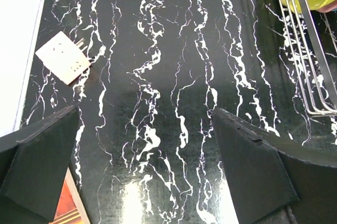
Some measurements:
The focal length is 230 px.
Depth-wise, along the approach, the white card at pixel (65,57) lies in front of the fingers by 0.21 metres.
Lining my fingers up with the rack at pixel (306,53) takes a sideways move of 0.26 metres right.
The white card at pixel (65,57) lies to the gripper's left.
